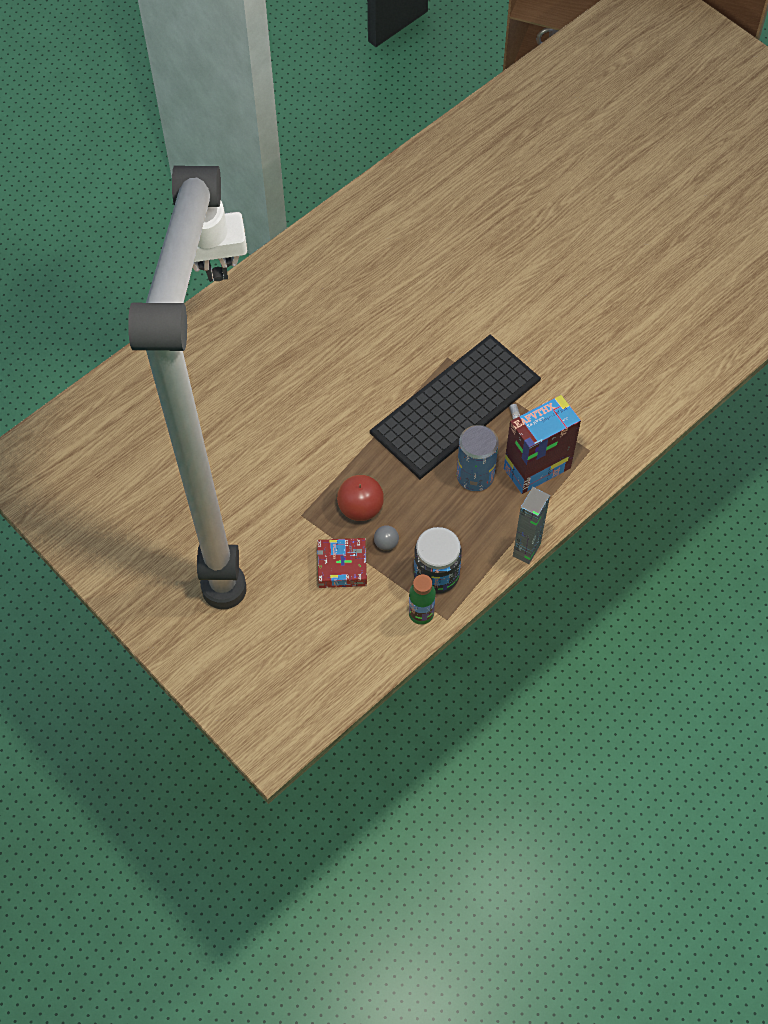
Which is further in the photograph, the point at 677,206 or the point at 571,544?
the point at 571,544

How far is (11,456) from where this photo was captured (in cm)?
269.3

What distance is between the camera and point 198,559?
2.448 meters

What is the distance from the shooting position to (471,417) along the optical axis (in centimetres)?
270.6

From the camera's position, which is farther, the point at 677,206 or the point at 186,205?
the point at 677,206

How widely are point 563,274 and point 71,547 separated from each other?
41.10 inches

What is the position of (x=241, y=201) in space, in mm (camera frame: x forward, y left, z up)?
(3743, 350, 762)

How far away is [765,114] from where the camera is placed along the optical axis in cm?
305.7

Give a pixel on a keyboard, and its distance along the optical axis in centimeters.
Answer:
(454, 405), 271.8 centimeters

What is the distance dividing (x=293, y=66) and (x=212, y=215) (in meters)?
2.183

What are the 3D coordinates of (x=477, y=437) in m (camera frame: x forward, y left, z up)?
(2.565, -0.157, 0.125)

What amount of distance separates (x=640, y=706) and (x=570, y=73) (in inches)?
53.34

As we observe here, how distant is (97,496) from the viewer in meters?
2.655

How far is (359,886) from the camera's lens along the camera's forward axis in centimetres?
316.6

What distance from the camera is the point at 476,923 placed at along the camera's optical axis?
3.130 meters

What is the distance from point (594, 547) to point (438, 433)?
0.950m

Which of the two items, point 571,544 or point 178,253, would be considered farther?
point 571,544

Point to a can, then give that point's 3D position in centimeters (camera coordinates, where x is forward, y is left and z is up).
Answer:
(477, 457), at (255.0, -15.6, 9.1)

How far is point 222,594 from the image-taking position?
252.8 centimetres
